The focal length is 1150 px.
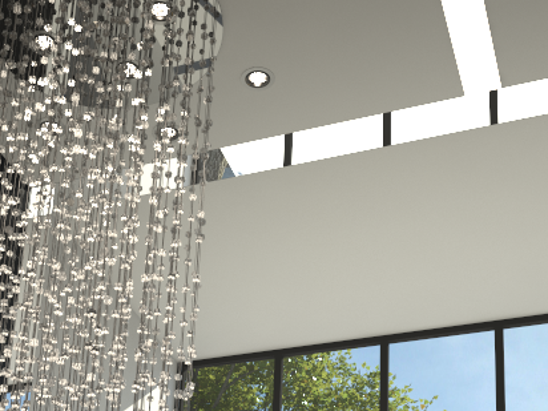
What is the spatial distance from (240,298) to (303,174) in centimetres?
159

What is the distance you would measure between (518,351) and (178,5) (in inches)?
157

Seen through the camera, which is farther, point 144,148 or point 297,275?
point 297,275

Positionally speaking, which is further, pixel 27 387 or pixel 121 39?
pixel 121 39

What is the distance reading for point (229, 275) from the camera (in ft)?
28.4

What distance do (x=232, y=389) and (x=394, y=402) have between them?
137 centimetres

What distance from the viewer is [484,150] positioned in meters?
7.45

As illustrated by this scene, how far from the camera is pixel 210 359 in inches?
383

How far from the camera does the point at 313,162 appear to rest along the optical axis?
24.8 ft

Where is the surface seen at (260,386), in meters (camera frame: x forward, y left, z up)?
(9.47, 0.09, -1.44)

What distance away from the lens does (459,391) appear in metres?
8.91

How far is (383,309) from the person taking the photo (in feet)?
29.6

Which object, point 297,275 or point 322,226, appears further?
point 297,275

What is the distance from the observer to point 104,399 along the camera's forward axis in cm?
831

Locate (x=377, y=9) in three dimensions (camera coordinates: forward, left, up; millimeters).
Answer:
(6521, -506, 949)

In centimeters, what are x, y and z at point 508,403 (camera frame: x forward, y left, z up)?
(873, -175, -145)

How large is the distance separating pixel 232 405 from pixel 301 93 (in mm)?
3296

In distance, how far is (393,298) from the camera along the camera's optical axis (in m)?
8.89

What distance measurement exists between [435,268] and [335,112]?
1.84 meters

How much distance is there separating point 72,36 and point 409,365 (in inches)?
159

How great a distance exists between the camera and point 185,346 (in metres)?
9.58

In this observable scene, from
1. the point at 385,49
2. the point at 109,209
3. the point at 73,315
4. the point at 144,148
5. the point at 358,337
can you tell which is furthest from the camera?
the point at 358,337

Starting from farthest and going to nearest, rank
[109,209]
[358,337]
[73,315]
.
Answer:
1. [358,337]
2. [109,209]
3. [73,315]
